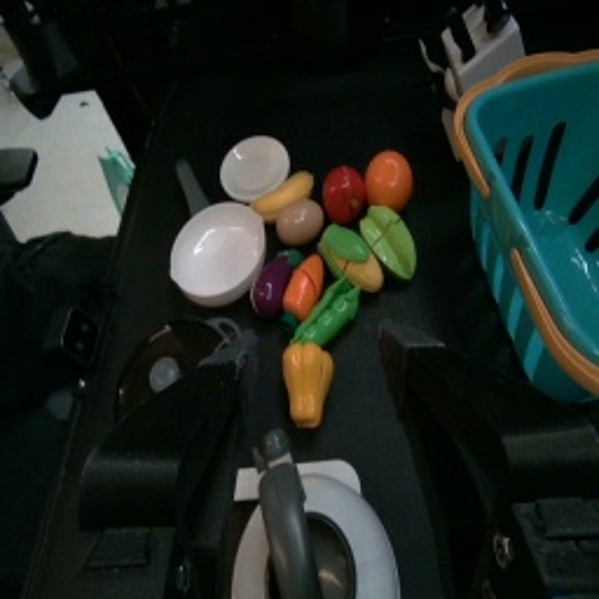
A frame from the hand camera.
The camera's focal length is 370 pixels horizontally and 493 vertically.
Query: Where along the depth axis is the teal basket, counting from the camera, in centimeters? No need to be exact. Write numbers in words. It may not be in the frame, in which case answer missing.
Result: forty-two centimetres
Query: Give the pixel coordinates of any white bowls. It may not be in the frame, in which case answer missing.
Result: (218, 251)
